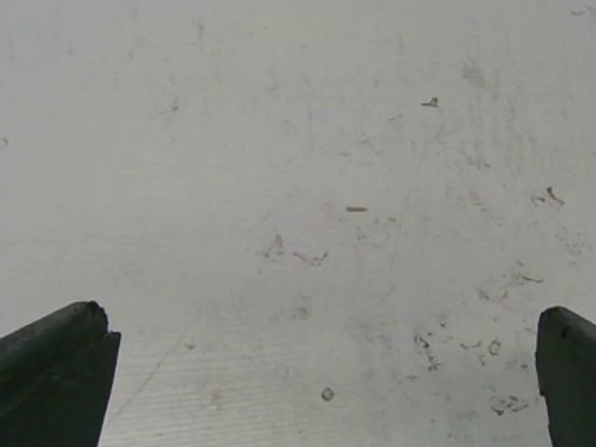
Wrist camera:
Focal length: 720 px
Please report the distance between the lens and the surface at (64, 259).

395 millimeters.

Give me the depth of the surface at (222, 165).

426 millimeters.

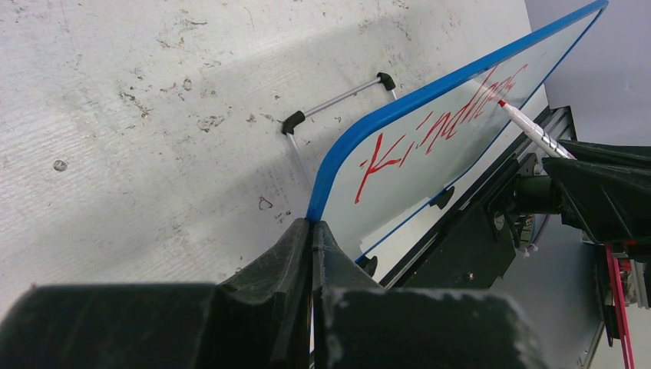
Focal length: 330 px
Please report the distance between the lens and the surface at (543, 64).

246 millimeters.

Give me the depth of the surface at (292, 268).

89 millimeters.

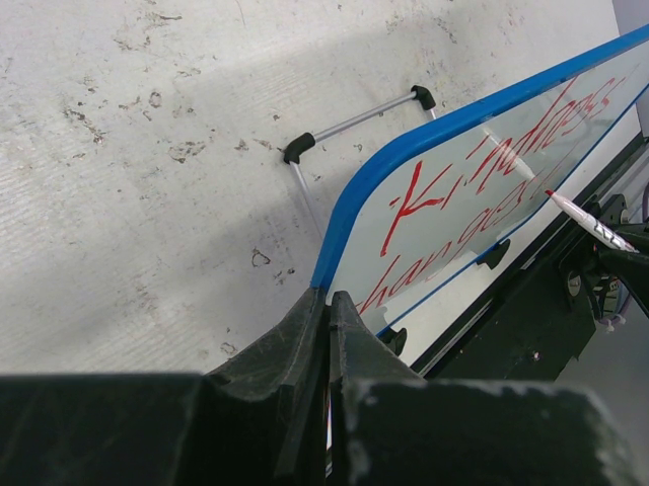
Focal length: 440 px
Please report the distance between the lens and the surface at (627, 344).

606 millimeters.

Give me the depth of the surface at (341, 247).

133 millimeters.

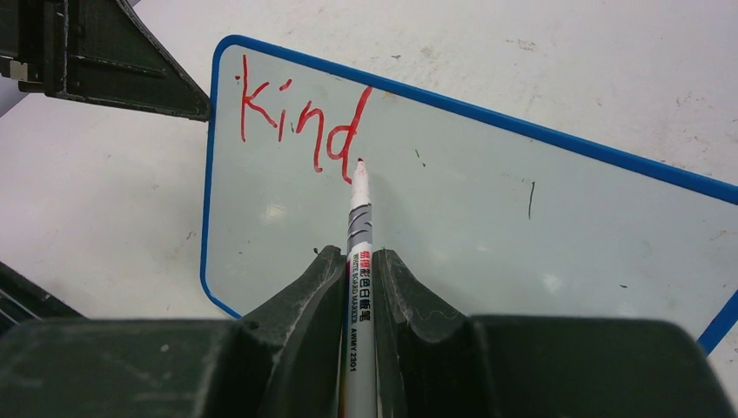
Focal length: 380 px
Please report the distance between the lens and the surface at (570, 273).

178 millimeters.

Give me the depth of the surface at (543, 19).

480 millimeters.

